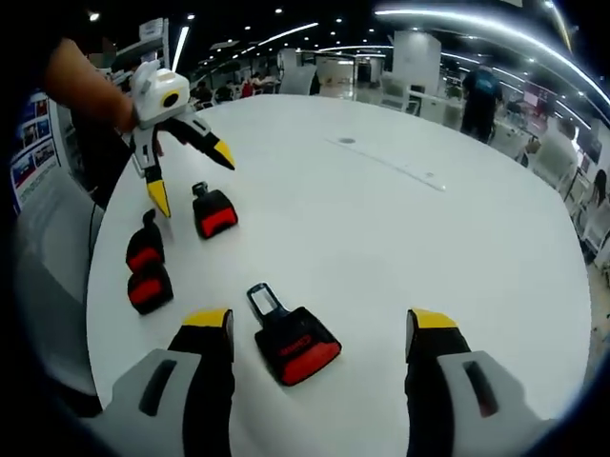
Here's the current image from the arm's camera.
Which is closest to the camera between the spot at pixel (315, 172) and the spot at pixel (337, 254)? Reply in plain English.
That would be the spot at pixel (337, 254).
Tell me if the spot at pixel (363, 61) is nearer to the camera than 220 cm.
no
Along the optical axis, what's the offset from the spot at pixel (392, 254) to the spot at pixel (368, 120)? Reply in plain English.
Around 46.5 cm deeper.
